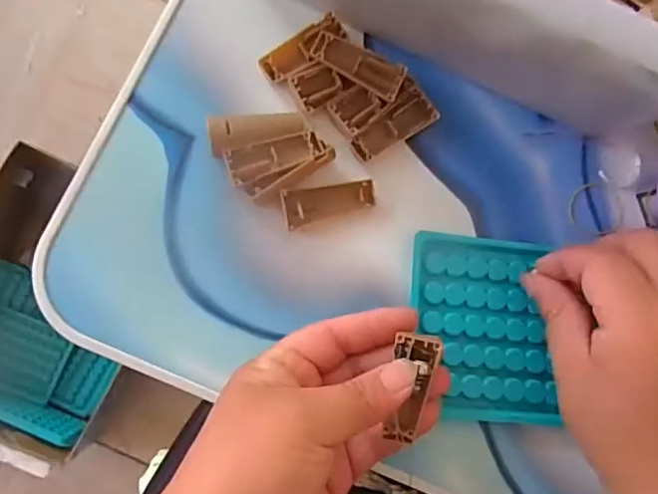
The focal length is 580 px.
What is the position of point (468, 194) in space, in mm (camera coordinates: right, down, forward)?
(77, -29, 320)

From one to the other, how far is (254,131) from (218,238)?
58mm

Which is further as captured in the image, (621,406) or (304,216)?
(304,216)

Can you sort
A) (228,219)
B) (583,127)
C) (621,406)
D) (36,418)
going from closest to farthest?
(621,406)
(228,219)
(583,127)
(36,418)

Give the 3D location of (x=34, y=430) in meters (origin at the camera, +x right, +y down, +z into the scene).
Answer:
(-0.344, 0.215, 0.672)

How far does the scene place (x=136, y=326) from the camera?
0.985ft

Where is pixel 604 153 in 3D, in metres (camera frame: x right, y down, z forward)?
(0.163, -0.055, 0.340)

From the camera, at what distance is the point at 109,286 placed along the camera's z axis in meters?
0.297

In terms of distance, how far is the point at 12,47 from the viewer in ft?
2.672

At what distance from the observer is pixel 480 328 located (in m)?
0.304

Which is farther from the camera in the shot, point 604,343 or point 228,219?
point 228,219

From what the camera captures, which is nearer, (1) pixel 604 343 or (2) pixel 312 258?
(1) pixel 604 343

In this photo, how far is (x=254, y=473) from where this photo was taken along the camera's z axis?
208mm

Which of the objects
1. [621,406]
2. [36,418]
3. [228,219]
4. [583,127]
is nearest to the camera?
[621,406]

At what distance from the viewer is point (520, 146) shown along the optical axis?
1.075 feet

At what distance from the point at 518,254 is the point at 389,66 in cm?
12.3

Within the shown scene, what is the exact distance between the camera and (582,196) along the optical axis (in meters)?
0.329

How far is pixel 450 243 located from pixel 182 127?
0.507 ft

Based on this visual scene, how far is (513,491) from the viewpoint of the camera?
0.297 m

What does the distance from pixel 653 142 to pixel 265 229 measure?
0.737 ft

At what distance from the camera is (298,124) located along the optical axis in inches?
12.05

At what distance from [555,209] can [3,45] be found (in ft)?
2.635

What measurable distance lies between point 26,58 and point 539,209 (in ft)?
2.600
